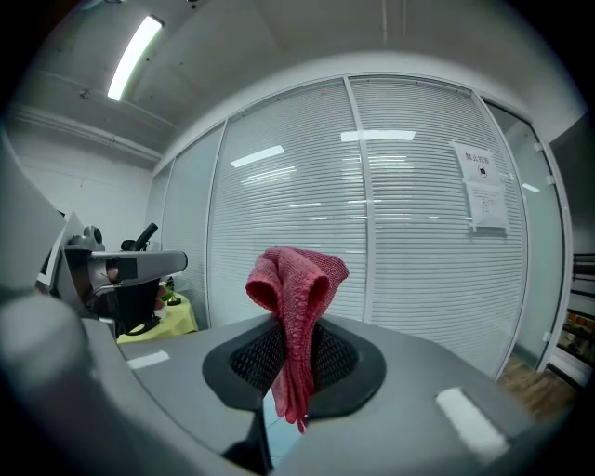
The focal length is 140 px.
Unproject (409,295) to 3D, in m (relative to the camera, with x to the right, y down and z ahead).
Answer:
(0.554, 0.279, 0.564)

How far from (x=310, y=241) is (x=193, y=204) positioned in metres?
1.237

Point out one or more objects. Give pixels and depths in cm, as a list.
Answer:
- blinds (409,232): 58.7 cm

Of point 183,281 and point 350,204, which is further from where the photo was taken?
point 183,281

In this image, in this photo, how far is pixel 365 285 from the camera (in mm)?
651

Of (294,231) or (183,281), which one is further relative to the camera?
(183,281)

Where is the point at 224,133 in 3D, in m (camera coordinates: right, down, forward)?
(-0.733, -1.058, 1.119)

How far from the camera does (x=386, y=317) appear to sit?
1.948 feet

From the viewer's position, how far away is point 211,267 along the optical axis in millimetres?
1047

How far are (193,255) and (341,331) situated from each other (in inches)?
58.29

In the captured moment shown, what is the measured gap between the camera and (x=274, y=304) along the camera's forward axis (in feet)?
0.304

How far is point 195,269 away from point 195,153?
1.336 metres

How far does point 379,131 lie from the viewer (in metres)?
0.645

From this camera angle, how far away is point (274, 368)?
0.077 metres

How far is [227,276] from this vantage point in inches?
38.48

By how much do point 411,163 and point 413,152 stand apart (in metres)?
0.073

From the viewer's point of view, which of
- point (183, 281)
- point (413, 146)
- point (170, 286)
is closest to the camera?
point (413, 146)

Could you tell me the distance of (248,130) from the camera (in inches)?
39.60
